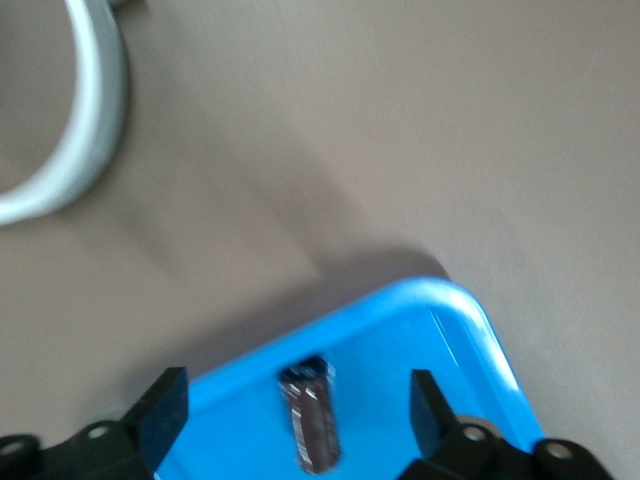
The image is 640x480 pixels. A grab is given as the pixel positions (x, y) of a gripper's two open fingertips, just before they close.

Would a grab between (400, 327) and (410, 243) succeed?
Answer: Yes

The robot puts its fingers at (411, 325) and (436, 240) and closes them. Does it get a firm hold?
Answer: Yes

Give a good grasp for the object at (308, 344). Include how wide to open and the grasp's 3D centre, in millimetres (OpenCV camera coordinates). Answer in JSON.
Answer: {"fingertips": [[369, 340], [384, 251]], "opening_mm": 54, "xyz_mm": [31, 31, 223]}

